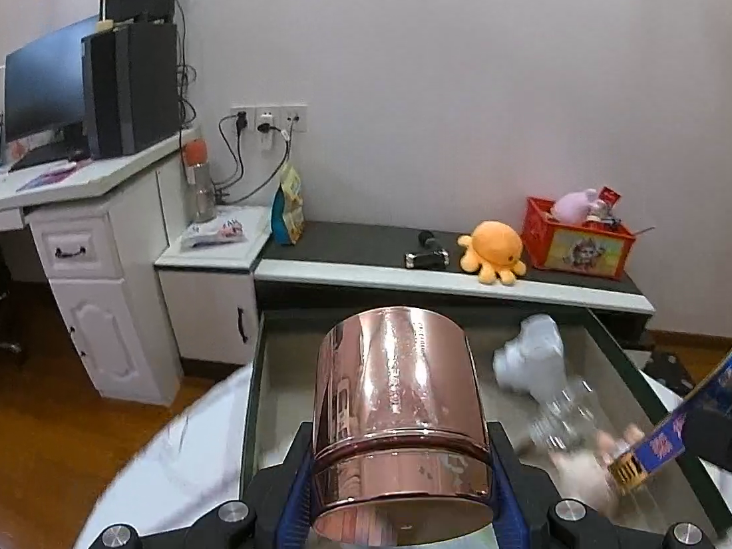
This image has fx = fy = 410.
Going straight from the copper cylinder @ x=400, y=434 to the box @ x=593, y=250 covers 124.1cm.
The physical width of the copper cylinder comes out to 4.1cm.
